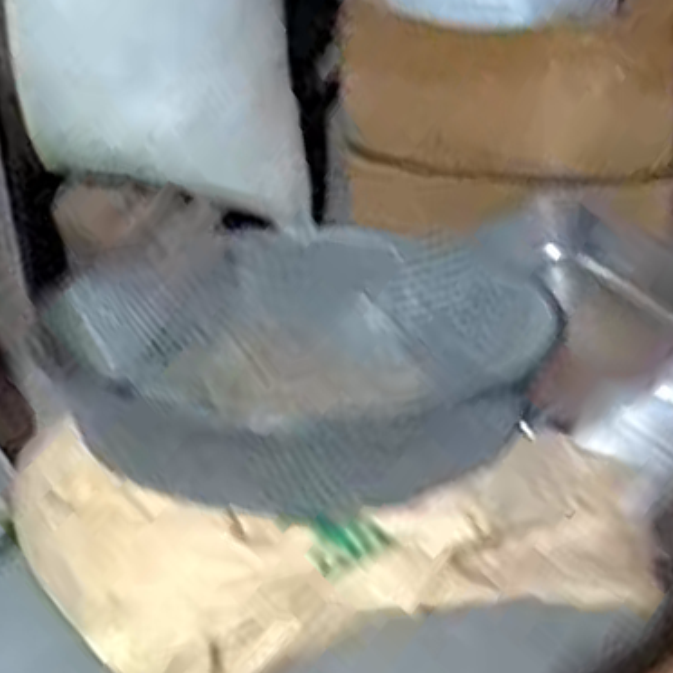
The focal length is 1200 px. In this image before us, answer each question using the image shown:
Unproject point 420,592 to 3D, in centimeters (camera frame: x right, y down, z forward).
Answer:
(6.4, 19.6, 90.9)

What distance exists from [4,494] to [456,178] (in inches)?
23.71

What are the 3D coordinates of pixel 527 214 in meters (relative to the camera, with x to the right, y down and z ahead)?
(0.205, -0.131, 1.277)

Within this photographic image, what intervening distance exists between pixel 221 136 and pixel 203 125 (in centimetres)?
2.3

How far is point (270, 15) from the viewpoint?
124.7 cm

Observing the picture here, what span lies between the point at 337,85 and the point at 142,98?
228 millimetres

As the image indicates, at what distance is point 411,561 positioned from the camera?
895 mm

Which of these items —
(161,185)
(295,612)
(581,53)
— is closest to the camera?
(295,612)

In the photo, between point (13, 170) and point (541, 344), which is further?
point (13, 170)

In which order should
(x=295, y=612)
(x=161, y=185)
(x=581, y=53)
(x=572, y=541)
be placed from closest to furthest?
(x=295, y=612), (x=572, y=541), (x=581, y=53), (x=161, y=185)

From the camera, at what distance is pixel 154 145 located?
126.9 centimetres

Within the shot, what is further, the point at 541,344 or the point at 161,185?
the point at 161,185

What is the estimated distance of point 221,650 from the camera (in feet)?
2.966

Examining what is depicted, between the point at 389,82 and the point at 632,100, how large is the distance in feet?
0.922

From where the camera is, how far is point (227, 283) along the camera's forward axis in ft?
4.377

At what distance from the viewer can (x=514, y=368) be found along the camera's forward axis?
1037 mm

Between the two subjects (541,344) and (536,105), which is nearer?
(541,344)

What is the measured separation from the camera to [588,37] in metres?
1.154

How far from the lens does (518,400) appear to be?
3.315 ft

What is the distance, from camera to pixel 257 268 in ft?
4.428

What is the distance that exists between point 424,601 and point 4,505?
1.269ft

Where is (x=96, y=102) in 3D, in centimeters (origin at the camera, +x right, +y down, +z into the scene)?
(-24.5, -24.0, 124.1)

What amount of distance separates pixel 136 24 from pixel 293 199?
0.263m
